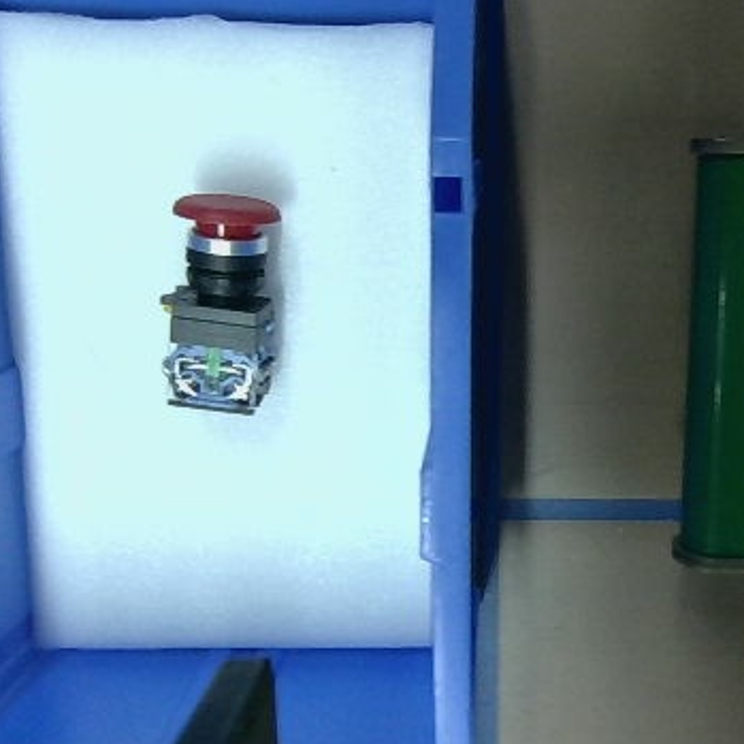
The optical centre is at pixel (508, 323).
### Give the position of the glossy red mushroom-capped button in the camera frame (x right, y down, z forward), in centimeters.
-9.7, -3.8, 35.2

